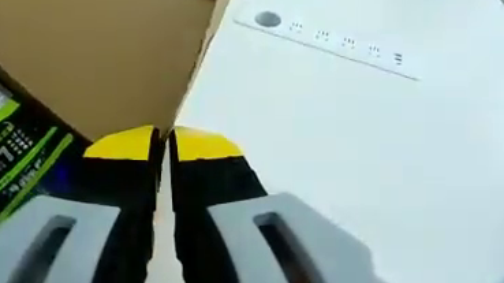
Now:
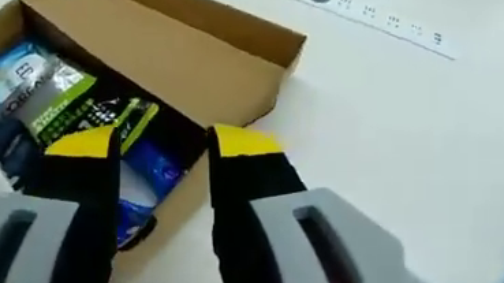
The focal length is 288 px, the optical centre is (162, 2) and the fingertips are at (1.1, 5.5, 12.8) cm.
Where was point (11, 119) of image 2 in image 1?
out of view
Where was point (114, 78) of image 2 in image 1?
[34, 105]
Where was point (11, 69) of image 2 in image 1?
out of view
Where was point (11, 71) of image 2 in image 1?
out of view
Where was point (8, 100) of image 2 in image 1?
out of view
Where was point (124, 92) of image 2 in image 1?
[44, 119]
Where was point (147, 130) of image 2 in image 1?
[59, 160]
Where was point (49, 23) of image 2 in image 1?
out of view
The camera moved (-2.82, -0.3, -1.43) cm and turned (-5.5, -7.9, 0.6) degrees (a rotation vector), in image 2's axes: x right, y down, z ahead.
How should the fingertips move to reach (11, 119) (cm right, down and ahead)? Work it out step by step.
Match in image 1: out of view, so can't triangulate
Estimated depth ≈ 22.1 cm
Right of the camera ≈ -13.7 cm
Down from the camera ≈ 10.7 cm
Offset = (right, down, depth) - fingertips = (-13.7, 10.7, 22.1) - (1.1, 5.5, 12.8) = (-14.8, 5.2, 9.3) cm
If I closed now, would that point be between the fingertips? no
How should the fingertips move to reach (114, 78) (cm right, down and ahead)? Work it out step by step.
Match in image 1: (34, 105)
Lens distortion: too large to triangulate
Estimated depth ≈ 22.1 cm
Right of the camera ≈ -3.8 cm
Down from the camera ≈ 6.1 cm
Offset = (right, down, depth) - fingertips = (-3.8, 6.1, 22.1) - (1.1, 5.5, 12.8) = (-4.9, 0.6, 9.3) cm
If I closed now, would that point be between the fingertips? no
